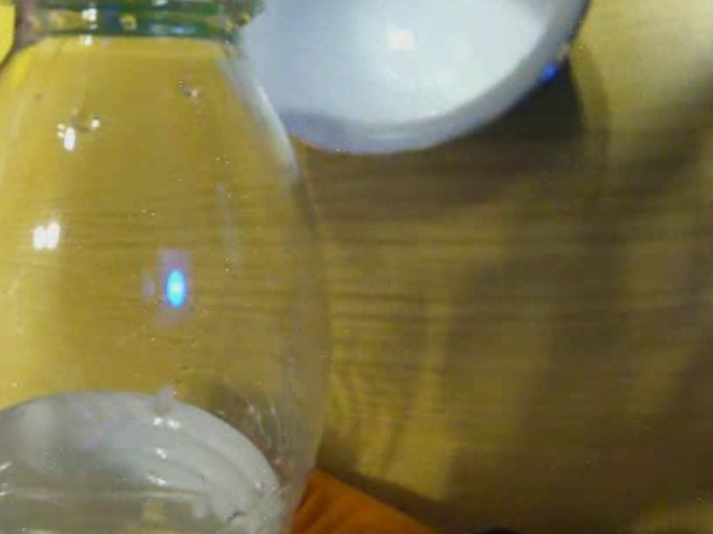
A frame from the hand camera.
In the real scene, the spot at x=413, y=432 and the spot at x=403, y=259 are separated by 5.1 cm, point to point.
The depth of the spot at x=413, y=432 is 14.2 cm.
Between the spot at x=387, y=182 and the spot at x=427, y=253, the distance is 2.5 cm.
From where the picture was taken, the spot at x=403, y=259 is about 14.9 cm away.
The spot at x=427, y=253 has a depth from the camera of 14.6 cm.
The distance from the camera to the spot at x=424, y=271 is 14.6 cm.
